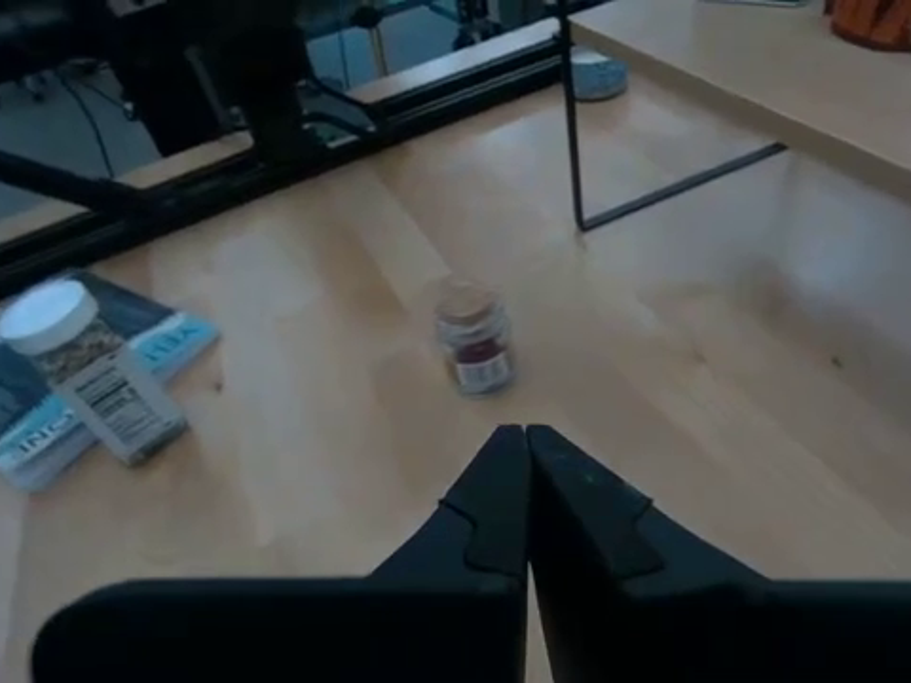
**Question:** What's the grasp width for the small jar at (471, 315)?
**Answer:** about 39 millimetres

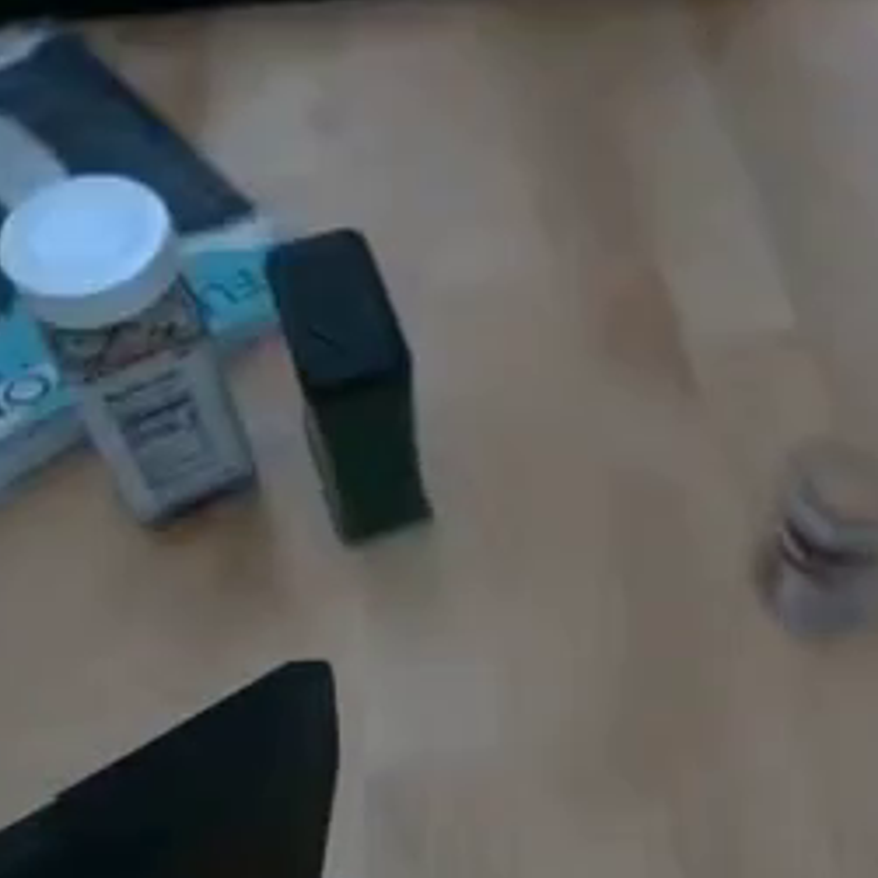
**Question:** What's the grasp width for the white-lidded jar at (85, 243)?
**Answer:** about 40 millimetres

